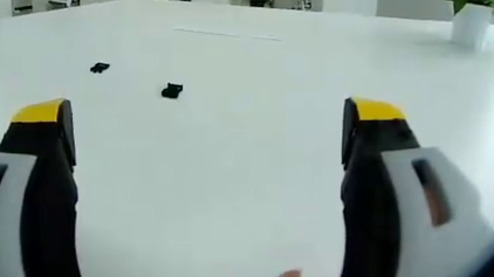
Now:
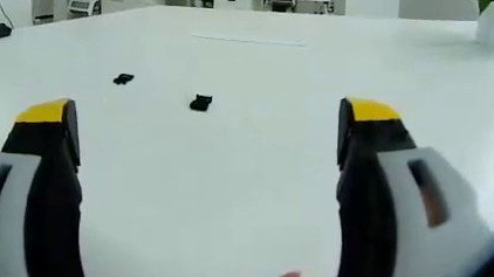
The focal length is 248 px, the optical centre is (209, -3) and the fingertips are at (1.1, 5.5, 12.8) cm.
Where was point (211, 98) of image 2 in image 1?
[181, 87]
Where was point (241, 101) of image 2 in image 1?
[218, 92]
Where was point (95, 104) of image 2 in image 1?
[76, 95]
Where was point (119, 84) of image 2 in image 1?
[96, 73]
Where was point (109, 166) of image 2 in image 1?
[87, 150]
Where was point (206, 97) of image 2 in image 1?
[177, 85]
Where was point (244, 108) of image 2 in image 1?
[220, 100]
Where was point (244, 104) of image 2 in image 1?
[220, 96]
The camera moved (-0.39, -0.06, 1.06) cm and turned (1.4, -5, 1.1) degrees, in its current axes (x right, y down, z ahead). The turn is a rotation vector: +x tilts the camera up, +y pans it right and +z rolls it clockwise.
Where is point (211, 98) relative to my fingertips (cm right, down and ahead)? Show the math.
Same point in image 1: (181, 87)
Lens distortion: small
With the camera's turn undone = (181, 87) rotated by (-1.4, 5, -1.1) degrees = (204, 94)
Parallax in x = 204 - 211 = -7 px, too small to triangulate
Depth ≈ 28.1 cm
Right of the camera ≈ 0.2 cm
Down from the camera ≈ 12.3 cm
From the fingertips = (right, down, depth) - fingertips = (0.2, 12.3, 28.1) - (1.1, 5.5, 12.8) = (-0.9, 6.8, 15.3) cm
Is that point where the fingertips would close? no
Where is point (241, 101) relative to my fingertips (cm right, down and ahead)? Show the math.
Same point in image 1: (218, 92)
Lens distortion: small
With the camera's turn undone = (218, 92) rotated by (-1.4, 5, -1.1) degrees = (242, 99)
Parallax in y = 99 - 101 = -2 px, too small to triangulate
Depth ≈ 28.8 cm
Right of the camera ≈ 4.0 cm
Down from the camera ≈ 13.0 cm
From the fingertips = (right, down, depth) - fingertips = (4.0, 13.0, 28.8) - (1.1, 5.5, 12.8) = (2.9, 7.5, 16.0) cm
Is that point where the fingertips would close? no
